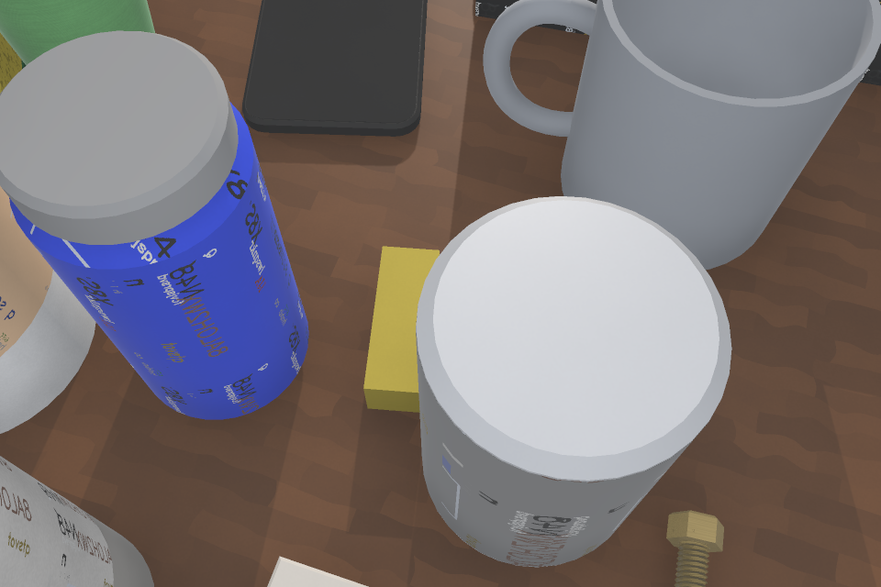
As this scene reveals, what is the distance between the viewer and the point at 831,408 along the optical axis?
0.982ft

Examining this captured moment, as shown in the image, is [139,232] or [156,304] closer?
[139,232]

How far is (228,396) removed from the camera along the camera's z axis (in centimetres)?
27.4

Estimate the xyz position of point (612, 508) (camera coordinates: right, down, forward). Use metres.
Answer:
(0.043, 0.054, 0.209)

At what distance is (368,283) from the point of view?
0.323 m

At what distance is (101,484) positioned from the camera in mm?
285

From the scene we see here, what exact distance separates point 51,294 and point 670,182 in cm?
21.0

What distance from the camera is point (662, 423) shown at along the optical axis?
0.181 meters

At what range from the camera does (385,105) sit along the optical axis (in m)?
0.354

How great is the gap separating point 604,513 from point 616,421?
0.135 ft

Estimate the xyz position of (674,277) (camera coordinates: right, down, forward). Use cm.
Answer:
(5.6, -0.4, 19.8)

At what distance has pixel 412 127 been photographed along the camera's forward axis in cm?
35.4

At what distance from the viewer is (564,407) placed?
0.599 feet

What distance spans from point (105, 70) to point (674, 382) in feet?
0.499

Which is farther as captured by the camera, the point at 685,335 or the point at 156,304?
the point at 156,304

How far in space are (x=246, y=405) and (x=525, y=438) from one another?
0.136 meters

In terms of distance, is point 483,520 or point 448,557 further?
point 448,557
